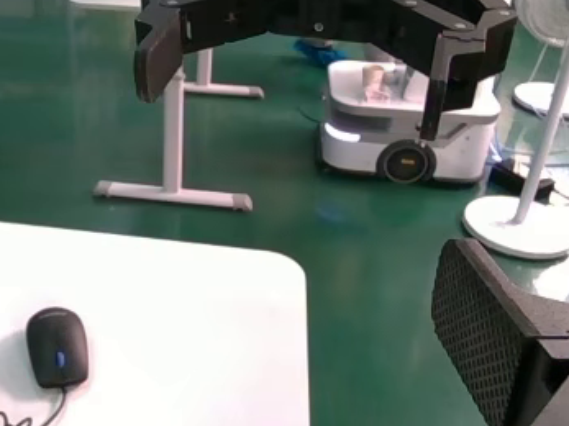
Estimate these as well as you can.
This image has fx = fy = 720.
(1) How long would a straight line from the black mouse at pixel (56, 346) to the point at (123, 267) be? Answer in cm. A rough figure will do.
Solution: It comes to 19 cm.
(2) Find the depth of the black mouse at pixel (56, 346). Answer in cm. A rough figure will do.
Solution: 66 cm from the camera.
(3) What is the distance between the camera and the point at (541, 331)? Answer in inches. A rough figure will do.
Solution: I'd say 5 in.
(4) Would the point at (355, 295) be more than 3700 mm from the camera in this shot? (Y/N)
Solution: N.
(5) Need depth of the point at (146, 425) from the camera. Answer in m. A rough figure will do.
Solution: About 0.65 m from the camera.
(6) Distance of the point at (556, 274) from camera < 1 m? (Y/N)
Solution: N.
